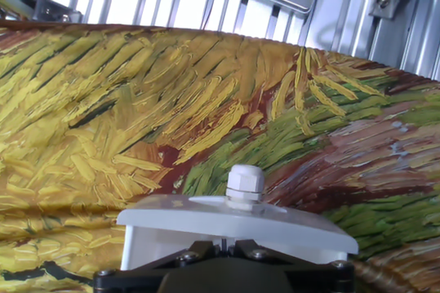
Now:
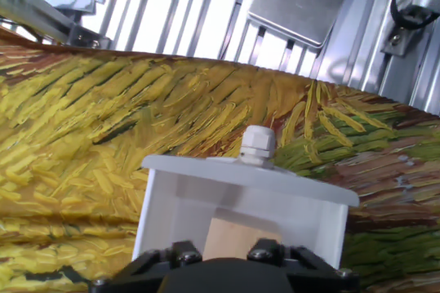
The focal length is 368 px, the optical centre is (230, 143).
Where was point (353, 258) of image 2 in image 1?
[352, 230]
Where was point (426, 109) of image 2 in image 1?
[418, 72]
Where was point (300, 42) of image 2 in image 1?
[286, 7]
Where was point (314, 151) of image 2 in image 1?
[306, 122]
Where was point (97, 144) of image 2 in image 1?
[74, 127]
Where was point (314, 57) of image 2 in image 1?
[302, 23]
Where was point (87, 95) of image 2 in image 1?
[60, 76]
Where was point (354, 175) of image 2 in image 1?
[348, 144]
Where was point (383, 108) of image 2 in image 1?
[374, 74]
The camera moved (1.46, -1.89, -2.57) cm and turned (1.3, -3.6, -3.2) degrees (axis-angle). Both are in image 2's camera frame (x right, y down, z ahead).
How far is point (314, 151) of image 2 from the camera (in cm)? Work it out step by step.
In image 1: (306, 122)
Lens distortion: small
Without the rotation = (306, 122) rotated by (-1.3, 3.6, 3.2) degrees = (331, 135)
Shift in x = 331 - 314 = 17 px
Pixels from centre = 331 - 230 = 101 px
Depth = (focal length * move right - pixels from centre * move ahead) / shift = (368 * 1.46 - 101 * (-2.57)) / 17 = (537.28 - (-259.57)) / 17 = 796.85 / 17 = 46.9 cm
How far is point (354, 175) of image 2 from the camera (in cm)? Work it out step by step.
In image 1: (348, 144)
Lens distortion: small
Without the rotation = (348, 144) rotated by (-1.3, 3.6, 3.2) degrees = (374, 160)
Shift in x = 374 - 354 = 20 px
Pixels from centre = 374 - 230 = 144 px
Depth = (focal length * move right - pixels from centre * move ahead) / shift = (368 * 1.46 - 144 * (-2.57)) / 20 = (537.28 - (-370.08)) / 20 = 907.36 / 20 = 45.4 cm
